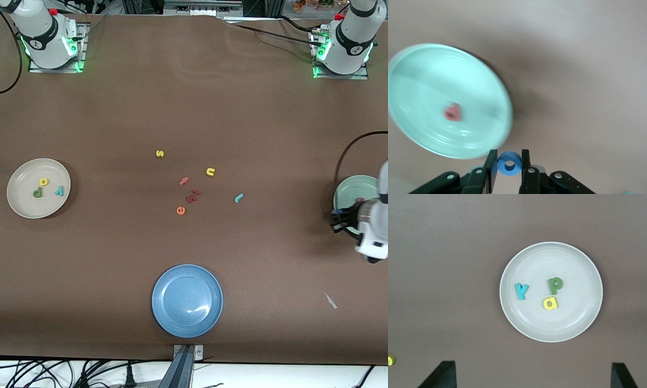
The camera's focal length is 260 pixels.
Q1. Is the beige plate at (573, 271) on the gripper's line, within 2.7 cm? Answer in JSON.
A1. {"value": false}

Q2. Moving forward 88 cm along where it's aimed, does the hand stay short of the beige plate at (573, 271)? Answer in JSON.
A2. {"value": false}

